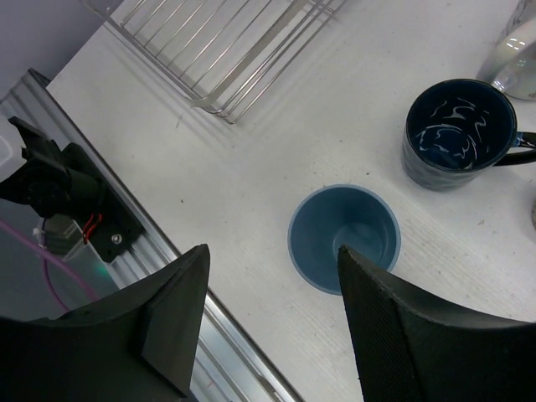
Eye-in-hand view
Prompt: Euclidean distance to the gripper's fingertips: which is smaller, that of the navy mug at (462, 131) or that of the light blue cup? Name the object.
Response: the light blue cup

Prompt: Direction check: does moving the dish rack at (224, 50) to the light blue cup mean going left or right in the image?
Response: right

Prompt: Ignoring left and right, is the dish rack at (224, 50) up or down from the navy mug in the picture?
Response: up

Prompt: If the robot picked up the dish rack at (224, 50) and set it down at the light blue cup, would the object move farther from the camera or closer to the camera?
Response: closer

